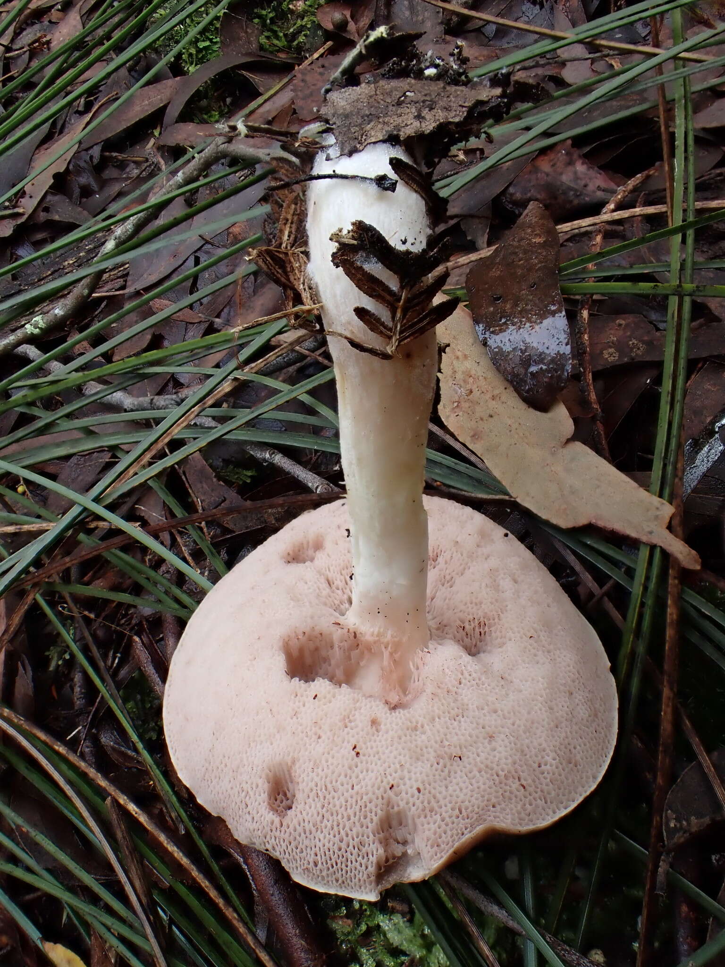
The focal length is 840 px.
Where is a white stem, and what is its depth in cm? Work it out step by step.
Location: (377, 423)
Endpoints: (361, 152), (400, 701)
Apparent size = sqrt((400 - 361)**2 + (701 - 152)**2) = 550 px
True size ~ 9.1 cm
Depth = focal length * true size / apparent size = 840 * 9.1 / 550 = 13.9 cm
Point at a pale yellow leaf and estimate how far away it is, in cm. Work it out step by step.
Location: (540, 451)
Endpoints: (438, 338), (697, 567)
Apparent size = sqrt((697 - 438)**2 + (567 - 338)**2) = 346 px
True size ~ 7.9 cm
Depth = focal length * true size / apparent size = 840 * 7.9 / 346 = 19.2 cm
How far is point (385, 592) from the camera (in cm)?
15.8
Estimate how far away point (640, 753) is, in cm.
17.5
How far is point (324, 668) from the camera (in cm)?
17.3
